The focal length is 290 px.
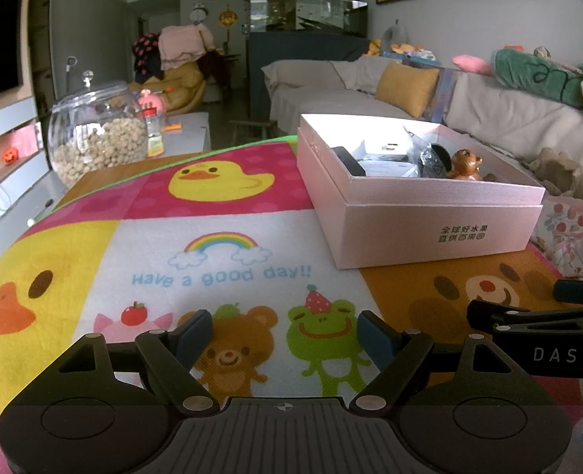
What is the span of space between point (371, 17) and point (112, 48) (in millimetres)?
3505

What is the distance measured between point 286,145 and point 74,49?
11.940 ft

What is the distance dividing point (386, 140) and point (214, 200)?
22.4 cm

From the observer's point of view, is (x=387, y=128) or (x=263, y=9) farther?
(x=263, y=9)

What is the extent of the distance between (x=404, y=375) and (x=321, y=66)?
86.94 inches

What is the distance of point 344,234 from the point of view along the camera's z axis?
7.25 inches

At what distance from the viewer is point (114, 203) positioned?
27.4 cm

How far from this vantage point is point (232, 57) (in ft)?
11.35

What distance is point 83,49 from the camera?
7.640 ft

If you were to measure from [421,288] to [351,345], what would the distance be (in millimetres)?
71

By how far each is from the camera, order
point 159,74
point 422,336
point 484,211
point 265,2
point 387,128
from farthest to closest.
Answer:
point 159,74 > point 265,2 > point 387,128 > point 484,211 > point 422,336

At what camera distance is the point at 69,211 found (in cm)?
25.7

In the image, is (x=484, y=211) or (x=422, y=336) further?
(x=484, y=211)

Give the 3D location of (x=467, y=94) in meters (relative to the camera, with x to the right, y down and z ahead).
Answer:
(0.741, -0.603, 0.964)

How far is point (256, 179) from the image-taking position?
0.33 metres

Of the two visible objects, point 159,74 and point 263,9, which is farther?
point 159,74

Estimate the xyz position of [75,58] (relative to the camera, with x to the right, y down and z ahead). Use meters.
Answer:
(-2.468, -2.110, 2.208)

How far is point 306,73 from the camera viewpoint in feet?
6.11

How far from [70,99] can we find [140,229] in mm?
555

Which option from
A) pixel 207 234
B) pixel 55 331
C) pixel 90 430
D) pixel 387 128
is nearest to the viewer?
pixel 90 430

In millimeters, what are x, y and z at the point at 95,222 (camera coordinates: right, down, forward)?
(-190, -15, 240)

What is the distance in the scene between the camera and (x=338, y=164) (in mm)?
185

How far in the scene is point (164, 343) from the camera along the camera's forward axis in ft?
0.31
